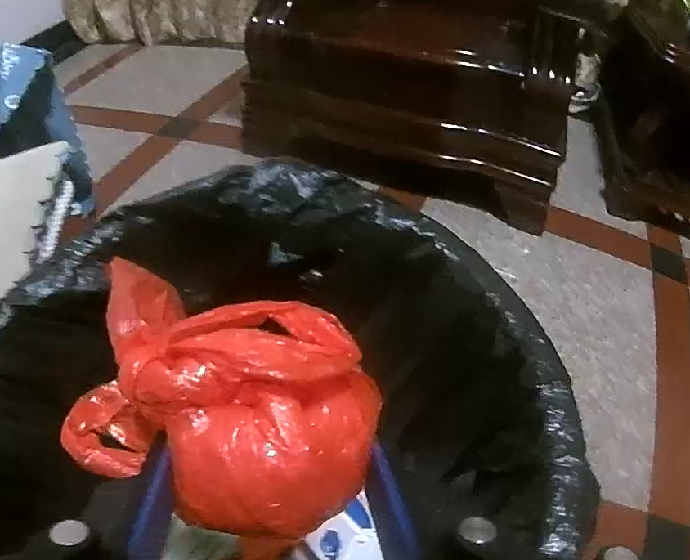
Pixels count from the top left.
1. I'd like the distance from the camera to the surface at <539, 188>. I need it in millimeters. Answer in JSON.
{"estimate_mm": 1037}
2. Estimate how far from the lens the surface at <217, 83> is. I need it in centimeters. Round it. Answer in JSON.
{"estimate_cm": 168}
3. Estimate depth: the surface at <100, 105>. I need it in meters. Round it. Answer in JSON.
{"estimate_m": 1.61}
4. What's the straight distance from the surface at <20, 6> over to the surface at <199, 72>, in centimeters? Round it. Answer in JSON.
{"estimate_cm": 109}
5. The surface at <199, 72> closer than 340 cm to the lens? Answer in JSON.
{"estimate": true}
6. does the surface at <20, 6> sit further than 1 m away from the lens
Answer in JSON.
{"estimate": true}
